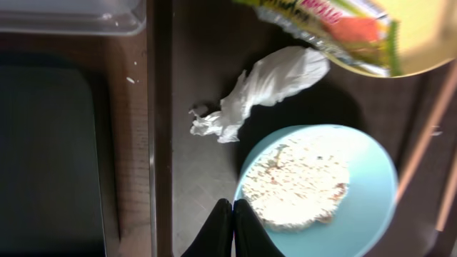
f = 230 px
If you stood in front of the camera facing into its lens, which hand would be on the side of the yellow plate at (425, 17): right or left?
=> Left
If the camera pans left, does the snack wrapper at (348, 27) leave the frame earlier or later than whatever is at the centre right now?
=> Earlier
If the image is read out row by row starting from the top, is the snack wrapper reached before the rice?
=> Yes
